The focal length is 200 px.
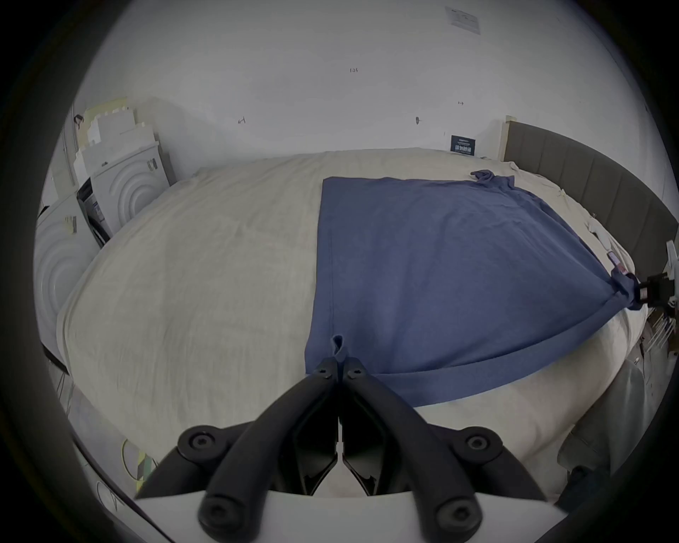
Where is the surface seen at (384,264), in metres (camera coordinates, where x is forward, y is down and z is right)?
(0.229, -0.009, 0.052)

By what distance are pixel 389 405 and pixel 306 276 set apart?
0.182 m

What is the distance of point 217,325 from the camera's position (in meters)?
0.183

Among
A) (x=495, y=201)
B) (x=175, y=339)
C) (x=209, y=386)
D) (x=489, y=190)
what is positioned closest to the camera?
(x=209, y=386)

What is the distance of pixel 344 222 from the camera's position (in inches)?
11.80

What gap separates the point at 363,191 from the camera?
1.208ft

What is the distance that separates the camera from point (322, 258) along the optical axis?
246mm

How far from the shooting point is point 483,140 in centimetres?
84.9

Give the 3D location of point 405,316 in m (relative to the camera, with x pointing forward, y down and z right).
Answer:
(0.176, 0.041, 0.061)

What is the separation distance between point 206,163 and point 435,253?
55.14 inches

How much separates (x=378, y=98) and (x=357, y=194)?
88.4 cm

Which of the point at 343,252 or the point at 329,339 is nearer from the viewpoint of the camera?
the point at 329,339

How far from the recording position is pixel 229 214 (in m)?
0.378

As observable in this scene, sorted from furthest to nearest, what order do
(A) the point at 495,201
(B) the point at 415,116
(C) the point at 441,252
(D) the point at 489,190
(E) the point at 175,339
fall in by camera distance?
1. (B) the point at 415,116
2. (D) the point at 489,190
3. (A) the point at 495,201
4. (C) the point at 441,252
5. (E) the point at 175,339

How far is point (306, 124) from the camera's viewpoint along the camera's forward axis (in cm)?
88.0

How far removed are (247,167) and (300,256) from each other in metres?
0.801

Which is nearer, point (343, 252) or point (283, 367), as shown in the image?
point (283, 367)

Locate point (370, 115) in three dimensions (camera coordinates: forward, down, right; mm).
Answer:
(843, -834, 159)

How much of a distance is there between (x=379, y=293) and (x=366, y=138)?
1052 millimetres

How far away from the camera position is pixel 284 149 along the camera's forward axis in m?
0.968

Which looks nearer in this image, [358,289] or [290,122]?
[358,289]

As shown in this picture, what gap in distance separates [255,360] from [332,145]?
111.9cm

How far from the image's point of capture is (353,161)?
25.70 inches
